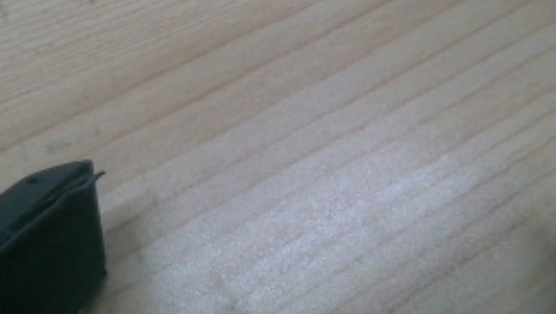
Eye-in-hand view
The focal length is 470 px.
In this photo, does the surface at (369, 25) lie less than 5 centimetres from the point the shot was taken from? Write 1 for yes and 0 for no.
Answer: 0
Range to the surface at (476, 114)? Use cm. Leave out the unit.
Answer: 11.3
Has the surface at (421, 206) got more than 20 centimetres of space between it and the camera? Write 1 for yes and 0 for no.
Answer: 0
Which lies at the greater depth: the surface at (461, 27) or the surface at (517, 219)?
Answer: surface at (461, 27)
